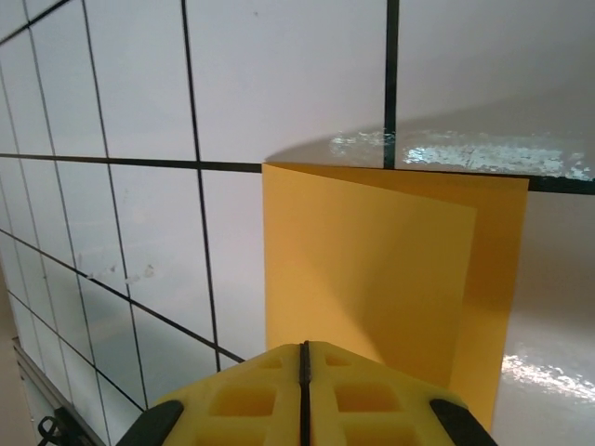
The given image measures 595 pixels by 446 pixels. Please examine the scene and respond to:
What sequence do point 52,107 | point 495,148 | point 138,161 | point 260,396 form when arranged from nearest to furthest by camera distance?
point 260,396
point 495,148
point 138,161
point 52,107

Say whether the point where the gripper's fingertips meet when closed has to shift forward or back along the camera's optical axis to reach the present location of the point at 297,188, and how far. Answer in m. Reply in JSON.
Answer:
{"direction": "forward", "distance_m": 0.043}

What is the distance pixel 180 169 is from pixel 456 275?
0.467 feet

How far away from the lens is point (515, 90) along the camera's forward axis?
89mm

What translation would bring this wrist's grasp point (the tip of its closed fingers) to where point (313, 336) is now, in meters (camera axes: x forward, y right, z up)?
(0.052, 0.004, -0.009)

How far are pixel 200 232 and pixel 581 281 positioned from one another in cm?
15.6

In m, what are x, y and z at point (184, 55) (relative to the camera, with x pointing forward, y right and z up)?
(0.167, -0.052, 0.079)

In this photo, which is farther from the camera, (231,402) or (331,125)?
(331,125)

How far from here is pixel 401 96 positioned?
0.354ft

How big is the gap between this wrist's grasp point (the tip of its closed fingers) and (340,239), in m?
0.046

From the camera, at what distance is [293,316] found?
152 mm

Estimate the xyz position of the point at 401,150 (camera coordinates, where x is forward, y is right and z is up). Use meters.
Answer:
(0.111, 0.032, 0.023)

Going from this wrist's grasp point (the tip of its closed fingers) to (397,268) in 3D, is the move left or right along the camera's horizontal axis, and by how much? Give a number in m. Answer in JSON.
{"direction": "right", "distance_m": 0.029}

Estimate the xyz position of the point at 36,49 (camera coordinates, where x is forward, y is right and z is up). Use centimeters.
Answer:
(27.9, -19.9, 13.6)

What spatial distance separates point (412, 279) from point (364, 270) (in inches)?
0.64

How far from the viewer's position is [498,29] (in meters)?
0.089

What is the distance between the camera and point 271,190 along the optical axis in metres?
0.147

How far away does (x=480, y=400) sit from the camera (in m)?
0.111

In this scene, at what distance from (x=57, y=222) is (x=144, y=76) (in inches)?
8.35

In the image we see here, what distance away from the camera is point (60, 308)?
1.270 ft

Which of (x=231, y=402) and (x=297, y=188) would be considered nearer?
(x=231, y=402)

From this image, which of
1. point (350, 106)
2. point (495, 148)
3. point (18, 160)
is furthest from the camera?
point (18, 160)

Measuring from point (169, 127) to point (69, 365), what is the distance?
1.197 ft

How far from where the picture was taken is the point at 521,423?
106 millimetres

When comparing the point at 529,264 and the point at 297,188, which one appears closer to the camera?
the point at 529,264

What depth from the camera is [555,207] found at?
0.089 meters

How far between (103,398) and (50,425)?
0.242m
